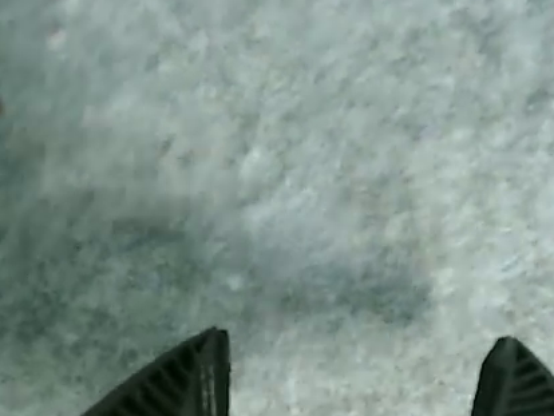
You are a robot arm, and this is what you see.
### Estimate how far from the lens the spot at pixel (158, 296) is. (in m)
0.137

### Tell me the distance from the viewpoint to the spot at pixel (363, 233). (in m)
0.136

### Can you measure the spot at pixel (357, 190) to the spot at pixel (363, 233) (m)?
0.010

### depth of the spot at pixel (513, 110)
(in m)
0.134

### Depth reading at the spot at pixel (252, 84) (m)?
0.134

### The spot at pixel (241, 384) is how far from the camera (m)?
0.139

### I want to know how far the spot at pixel (357, 190) is from the camera. (in m)
0.135

### Find the depth of the spot at pixel (288, 364). (in m)
0.138

